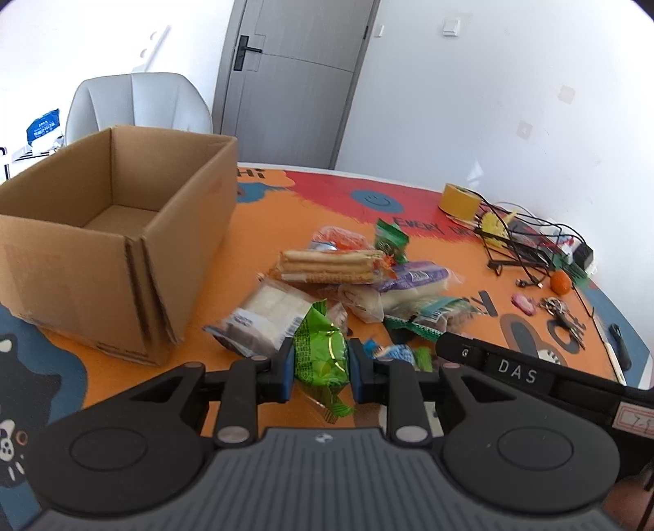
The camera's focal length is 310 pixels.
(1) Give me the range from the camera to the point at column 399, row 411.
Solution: 6.9 cm
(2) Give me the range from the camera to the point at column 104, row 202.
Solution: 26.9 cm
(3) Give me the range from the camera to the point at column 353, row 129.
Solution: 175.7 cm
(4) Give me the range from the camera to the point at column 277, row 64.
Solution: 148.1 cm
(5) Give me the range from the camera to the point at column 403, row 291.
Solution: 25.0 cm
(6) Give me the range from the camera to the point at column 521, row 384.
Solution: 11.2 cm
